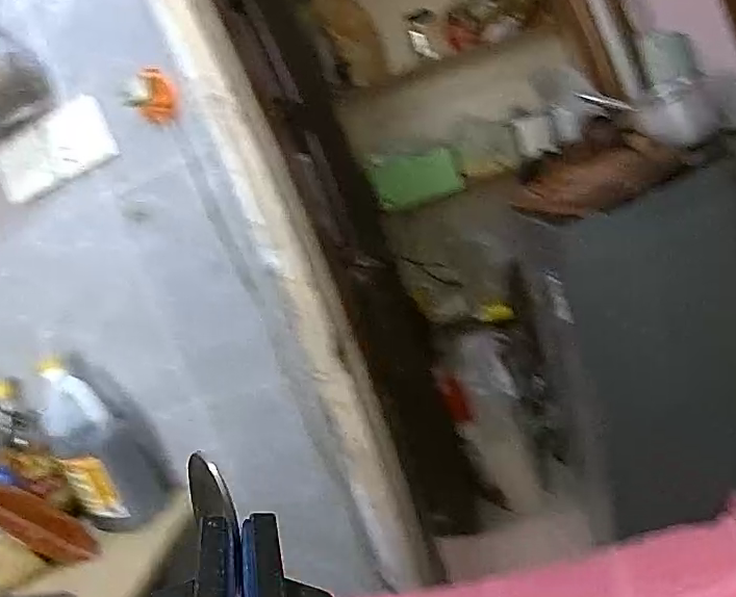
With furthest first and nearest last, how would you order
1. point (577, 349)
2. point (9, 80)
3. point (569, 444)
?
point (569, 444) > point (577, 349) > point (9, 80)

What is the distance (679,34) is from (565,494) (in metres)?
1.259

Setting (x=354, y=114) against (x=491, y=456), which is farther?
(x=354, y=114)

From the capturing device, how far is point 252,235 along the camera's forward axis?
758 mm

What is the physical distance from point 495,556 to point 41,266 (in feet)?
4.486

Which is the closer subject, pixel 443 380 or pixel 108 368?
pixel 108 368

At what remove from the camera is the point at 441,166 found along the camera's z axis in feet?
6.055

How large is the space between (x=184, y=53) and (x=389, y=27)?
1.413 meters

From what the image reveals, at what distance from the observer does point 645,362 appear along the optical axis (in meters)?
1.112

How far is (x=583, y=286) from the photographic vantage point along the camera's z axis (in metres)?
1.090

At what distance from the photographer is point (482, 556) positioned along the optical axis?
164.4 centimetres

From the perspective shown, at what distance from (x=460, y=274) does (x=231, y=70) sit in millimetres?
1372

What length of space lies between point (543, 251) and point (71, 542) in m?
0.967

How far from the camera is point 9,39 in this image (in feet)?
2.312

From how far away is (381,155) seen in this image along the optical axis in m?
2.033

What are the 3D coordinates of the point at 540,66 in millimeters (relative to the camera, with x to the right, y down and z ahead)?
(582, -746, 1934)

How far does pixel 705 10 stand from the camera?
3.592 feet

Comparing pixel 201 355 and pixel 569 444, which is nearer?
pixel 201 355

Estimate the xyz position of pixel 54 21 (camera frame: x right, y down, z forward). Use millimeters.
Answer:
(-377, -370, 699)

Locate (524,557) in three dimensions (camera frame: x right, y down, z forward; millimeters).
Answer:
(439, 661, 1571)

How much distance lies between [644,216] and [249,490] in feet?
2.614

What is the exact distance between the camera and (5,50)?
667 mm

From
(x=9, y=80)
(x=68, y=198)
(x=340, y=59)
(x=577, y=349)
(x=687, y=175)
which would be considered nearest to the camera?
(x=9, y=80)
